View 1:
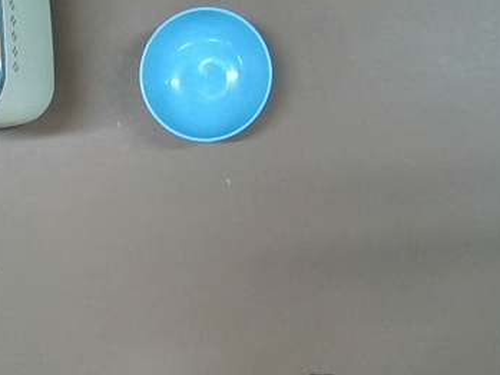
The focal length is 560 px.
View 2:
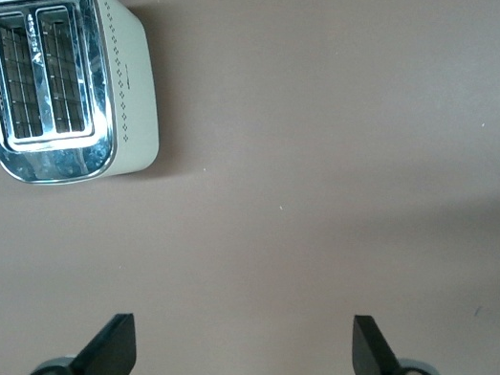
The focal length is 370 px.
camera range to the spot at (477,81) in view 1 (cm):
64
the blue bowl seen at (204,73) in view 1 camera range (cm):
61
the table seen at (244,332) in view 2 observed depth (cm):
64
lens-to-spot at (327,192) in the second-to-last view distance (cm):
64
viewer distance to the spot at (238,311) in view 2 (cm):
63
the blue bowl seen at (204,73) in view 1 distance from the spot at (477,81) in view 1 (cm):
30
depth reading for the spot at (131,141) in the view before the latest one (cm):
62
